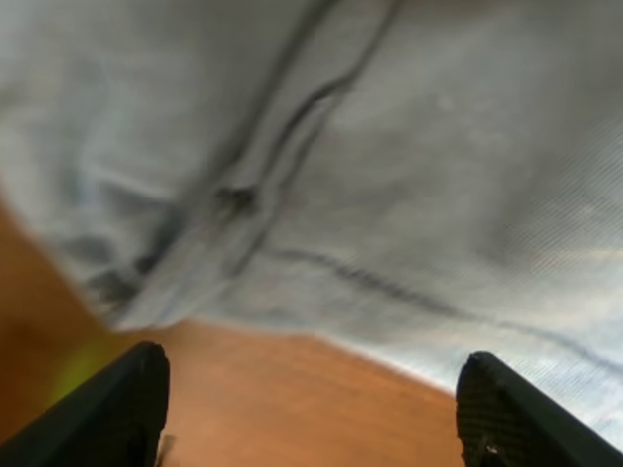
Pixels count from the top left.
What move in the plane at right angles to the fingers makes the tool tip face the grey garment at <399, 117> head-on?
Answer:
1.7 centimetres to the right and 3.7 centimetres up should do it.
How far forward of the tool tip is the grey garment at <399, 117>, along the tool axis?
Answer:
2.8 centimetres forward.
